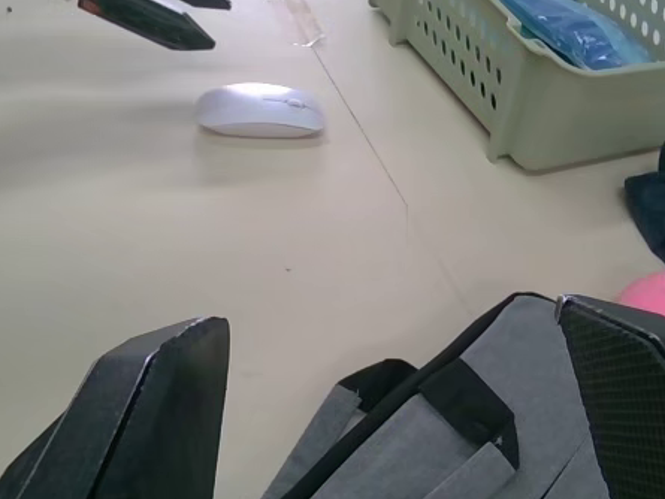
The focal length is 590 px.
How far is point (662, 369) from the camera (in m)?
0.070
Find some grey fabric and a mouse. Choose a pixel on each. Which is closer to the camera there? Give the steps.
Grey fabric: at (416, 448), depth ≈ 28.7 cm
Mouse: at (239, 109), depth ≈ 49.4 cm
Comparison: 28.7 < 49.4
Closer to the camera: grey fabric
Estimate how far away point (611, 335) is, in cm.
8.3
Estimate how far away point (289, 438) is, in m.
0.335
